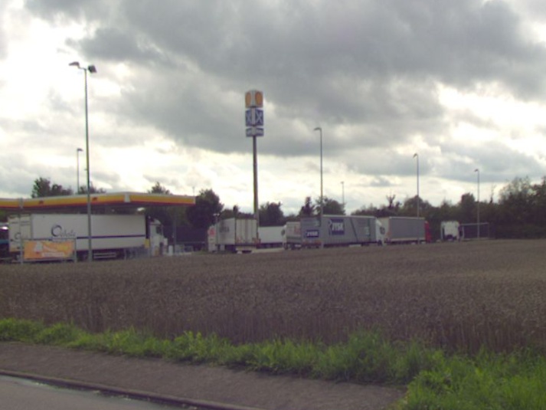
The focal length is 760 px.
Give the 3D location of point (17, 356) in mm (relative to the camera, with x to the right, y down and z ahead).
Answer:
(-3473, 2002, 10234)

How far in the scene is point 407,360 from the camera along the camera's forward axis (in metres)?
7.50

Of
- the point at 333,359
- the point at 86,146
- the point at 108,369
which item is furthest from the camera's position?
the point at 86,146

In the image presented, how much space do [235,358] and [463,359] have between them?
2.62 m

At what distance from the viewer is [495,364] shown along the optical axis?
23.0ft

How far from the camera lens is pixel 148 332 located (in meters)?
10.2

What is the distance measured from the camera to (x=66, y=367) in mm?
9372

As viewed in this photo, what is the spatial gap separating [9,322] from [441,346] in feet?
25.6

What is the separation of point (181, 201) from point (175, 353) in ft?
203

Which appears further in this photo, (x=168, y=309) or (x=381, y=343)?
(x=168, y=309)

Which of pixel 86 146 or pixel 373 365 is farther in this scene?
pixel 86 146

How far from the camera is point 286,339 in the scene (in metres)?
9.15

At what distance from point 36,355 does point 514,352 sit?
20.7 ft

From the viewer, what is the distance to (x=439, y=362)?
7.14 meters

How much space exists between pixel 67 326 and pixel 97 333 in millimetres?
552

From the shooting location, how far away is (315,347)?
26.5 ft

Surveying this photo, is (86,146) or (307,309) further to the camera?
(86,146)

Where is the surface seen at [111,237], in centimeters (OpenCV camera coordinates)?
(-1394, 270, 6543)

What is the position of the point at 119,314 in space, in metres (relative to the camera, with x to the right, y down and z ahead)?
(-2.30, 1.60, 11.30)

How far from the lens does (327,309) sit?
8788mm

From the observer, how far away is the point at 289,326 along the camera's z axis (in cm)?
940

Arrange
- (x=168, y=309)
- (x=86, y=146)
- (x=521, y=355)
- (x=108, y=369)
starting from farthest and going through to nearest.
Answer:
(x=86, y=146) > (x=168, y=309) > (x=108, y=369) > (x=521, y=355)

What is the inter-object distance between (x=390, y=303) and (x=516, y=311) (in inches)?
78.2
